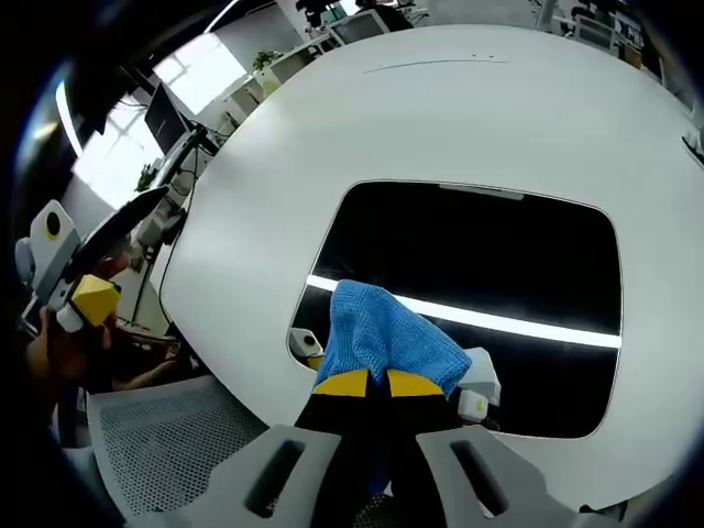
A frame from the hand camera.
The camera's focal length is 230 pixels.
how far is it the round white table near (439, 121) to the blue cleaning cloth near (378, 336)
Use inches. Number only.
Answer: 9.1
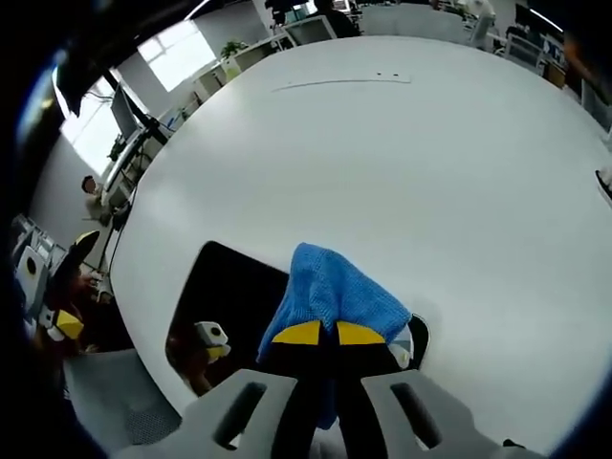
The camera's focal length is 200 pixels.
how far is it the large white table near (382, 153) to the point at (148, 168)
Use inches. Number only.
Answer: 29.4
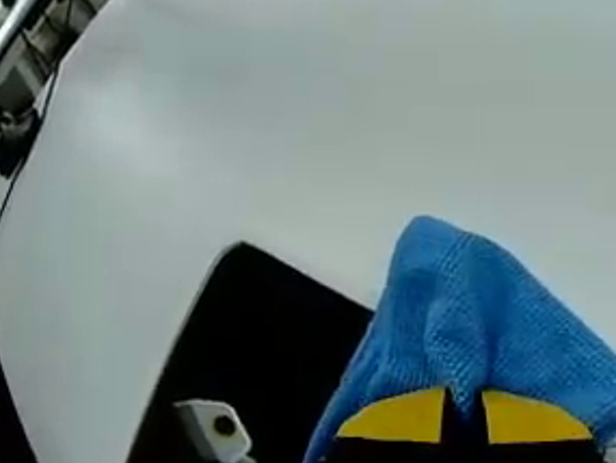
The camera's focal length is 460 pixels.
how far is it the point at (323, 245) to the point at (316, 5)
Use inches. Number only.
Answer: 6.7
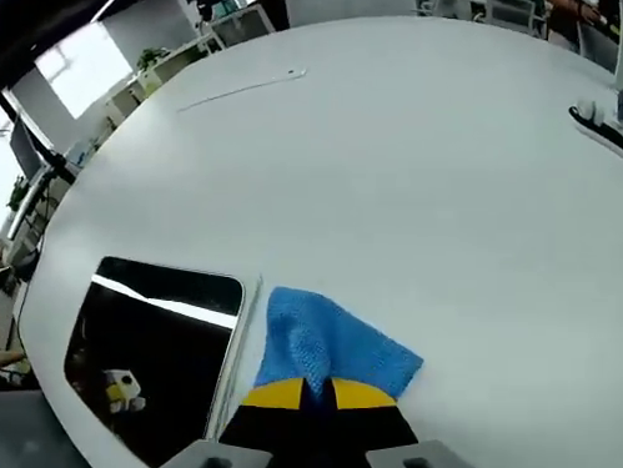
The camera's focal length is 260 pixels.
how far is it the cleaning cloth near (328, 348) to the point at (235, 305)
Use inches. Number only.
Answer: 3.0
